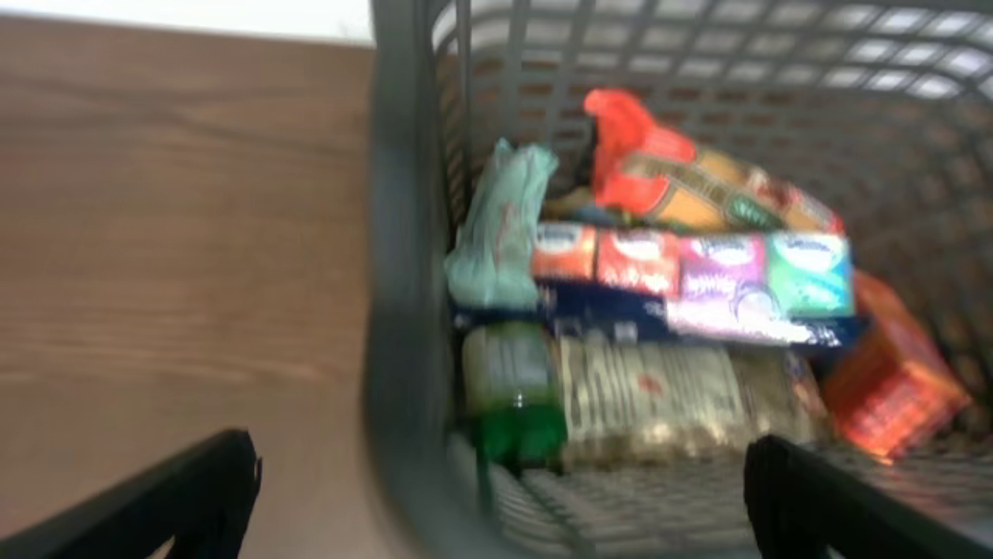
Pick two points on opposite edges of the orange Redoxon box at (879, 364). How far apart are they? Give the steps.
True size ≈ 8.6 cm
Edges: (826, 406), (924, 330)
Size in the image = sqrt((924 - 826)^2 + (406 - 330)^2) = 124 px
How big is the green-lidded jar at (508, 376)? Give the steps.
True size ≈ 9.3 cm
Edges: (499, 325), (525, 463)
Size in the image = sqrt((525 - 499)^2 + (463 - 325)^2) = 140 px
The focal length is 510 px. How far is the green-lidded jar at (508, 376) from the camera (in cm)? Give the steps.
Distance from the camera = focal length * true size / size in the image = 510 * 9.3 / 140 = 33.9 cm
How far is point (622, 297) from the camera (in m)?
0.321
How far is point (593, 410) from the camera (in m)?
0.346
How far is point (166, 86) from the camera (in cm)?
47.3
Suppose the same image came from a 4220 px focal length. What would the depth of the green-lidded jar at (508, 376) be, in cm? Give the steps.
Distance from the camera = focal length * true size / size in the image = 4220 * 9.3 / 140 = 280.3 cm
